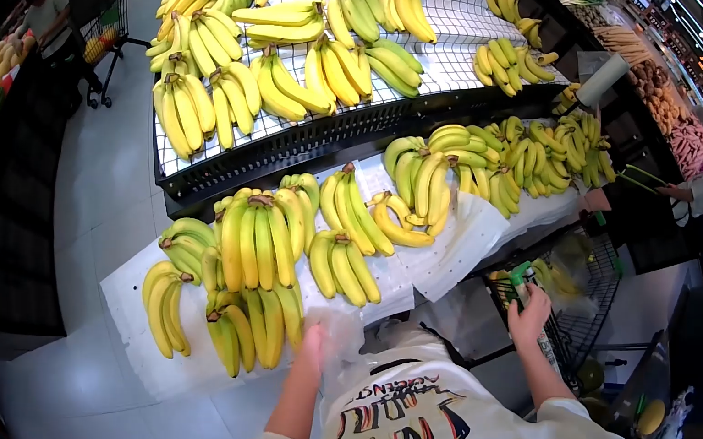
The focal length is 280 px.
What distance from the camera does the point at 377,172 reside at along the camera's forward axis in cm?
88.6

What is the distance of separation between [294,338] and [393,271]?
0.336m

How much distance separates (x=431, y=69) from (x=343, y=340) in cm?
78.9

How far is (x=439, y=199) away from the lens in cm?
79.8

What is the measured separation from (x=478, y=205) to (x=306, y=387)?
0.673 meters

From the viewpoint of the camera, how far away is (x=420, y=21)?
2.066 feet

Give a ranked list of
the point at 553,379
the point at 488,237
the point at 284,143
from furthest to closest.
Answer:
the point at 488,237, the point at 284,143, the point at 553,379

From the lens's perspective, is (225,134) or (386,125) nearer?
(225,134)

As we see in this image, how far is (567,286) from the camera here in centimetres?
98.0

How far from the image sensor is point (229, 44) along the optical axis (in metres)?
0.539

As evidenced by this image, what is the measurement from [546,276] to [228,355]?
1294 millimetres

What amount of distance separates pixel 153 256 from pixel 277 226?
0.498 m

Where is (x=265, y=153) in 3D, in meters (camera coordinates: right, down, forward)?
(-0.217, -0.164, 0.669)

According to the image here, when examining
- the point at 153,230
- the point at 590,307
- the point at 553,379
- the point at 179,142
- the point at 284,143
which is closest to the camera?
the point at 553,379

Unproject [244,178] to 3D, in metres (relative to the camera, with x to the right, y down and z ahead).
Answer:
(-0.282, -0.106, 0.699)

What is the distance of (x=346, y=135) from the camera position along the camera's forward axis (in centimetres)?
74.6

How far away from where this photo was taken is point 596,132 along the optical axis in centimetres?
89.3

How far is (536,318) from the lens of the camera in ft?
1.606

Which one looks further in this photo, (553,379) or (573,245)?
(573,245)

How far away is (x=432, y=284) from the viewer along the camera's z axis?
2.547ft

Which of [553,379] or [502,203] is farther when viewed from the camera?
[502,203]

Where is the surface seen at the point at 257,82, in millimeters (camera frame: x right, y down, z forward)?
(-227, -317, 579)

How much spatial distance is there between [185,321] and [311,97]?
0.689 metres
